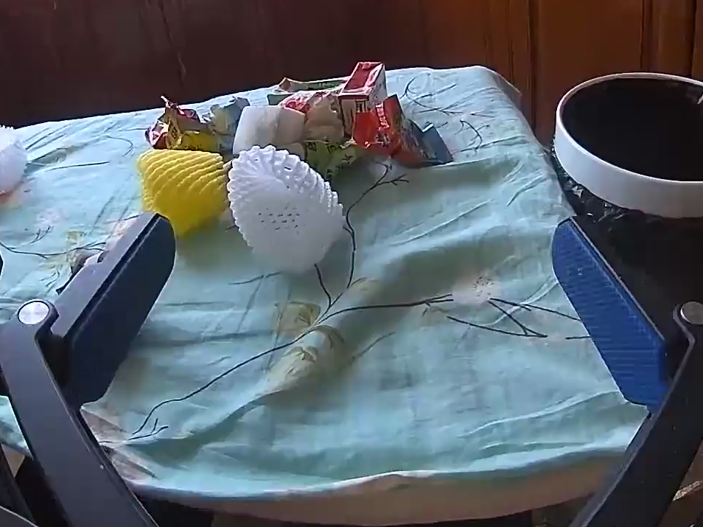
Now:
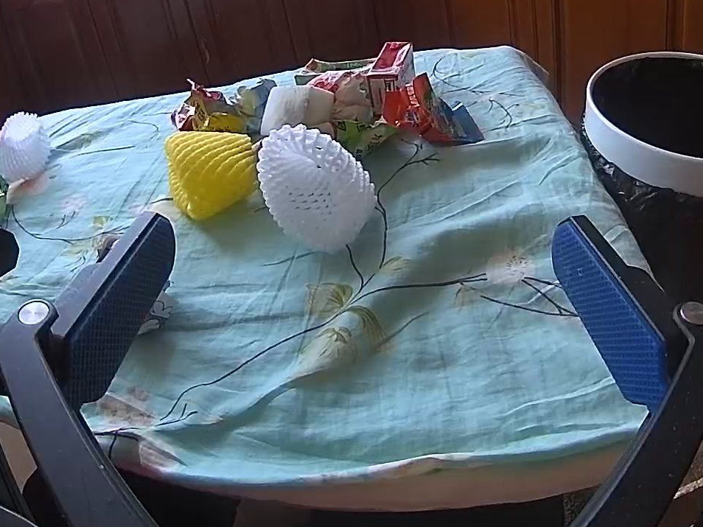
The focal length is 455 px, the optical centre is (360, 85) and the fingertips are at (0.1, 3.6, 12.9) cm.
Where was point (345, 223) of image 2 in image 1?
[313, 243]
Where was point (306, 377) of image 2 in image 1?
[274, 394]
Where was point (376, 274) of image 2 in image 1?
[344, 294]
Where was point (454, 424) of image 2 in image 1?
[419, 442]
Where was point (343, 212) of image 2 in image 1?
[311, 232]
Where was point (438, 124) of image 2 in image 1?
[408, 145]
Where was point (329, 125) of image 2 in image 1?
[299, 146]
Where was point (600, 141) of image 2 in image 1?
[570, 163]
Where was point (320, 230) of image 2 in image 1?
[288, 250]
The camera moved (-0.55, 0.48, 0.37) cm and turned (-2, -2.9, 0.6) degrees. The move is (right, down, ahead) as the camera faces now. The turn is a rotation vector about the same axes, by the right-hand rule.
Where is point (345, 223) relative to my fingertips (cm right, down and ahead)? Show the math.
In image 1: (313, 243)
Lens distortion: small
Without the rotation = (313, 243) rotated by (2, 2.9, -0.6) degrees = (338, 225)
Disparity in x = 338 - 345 = -7 px, too small to triangulate
Depth: about 27.2 cm
Right of the camera: about -0.9 cm
Down from the camera: about 8.5 cm
From the fingertips = (right, down, depth) - fingertips = (-0.9, 8.5, 27.2) - (0.1, 3.6, 12.9) = (-1.0, 4.9, 14.3) cm
If I closed now, would that point be between the fingertips? no
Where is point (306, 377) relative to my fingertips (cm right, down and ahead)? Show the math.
In image 1: (274, 394)
Lens distortion: too large to triangulate
Depth: about 18.7 cm
Right of the camera: about -2.6 cm
Down from the camera: about 14.2 cm
From the fingertips = (right, down, depth) - fingertips = (-2.6, 14.2, 18.7) - (0.1, 3.6, 12.9) = (-2.7, 10.6, 5.8) cm
If I closed now, would that point be between the fingertips? no
